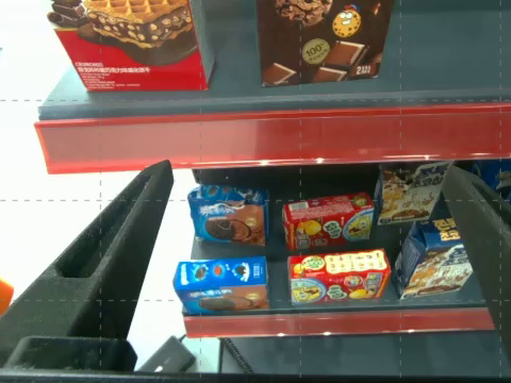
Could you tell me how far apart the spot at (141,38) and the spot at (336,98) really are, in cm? 13.8
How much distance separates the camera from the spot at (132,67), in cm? 25.2
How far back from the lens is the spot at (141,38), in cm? 23.7
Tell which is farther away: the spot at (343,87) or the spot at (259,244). spot at (259,244)
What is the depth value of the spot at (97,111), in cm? 25.6
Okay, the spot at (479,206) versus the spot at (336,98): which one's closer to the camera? spot at (479,206)
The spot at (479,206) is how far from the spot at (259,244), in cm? 53.4
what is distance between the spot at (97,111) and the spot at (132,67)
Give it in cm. 4.0
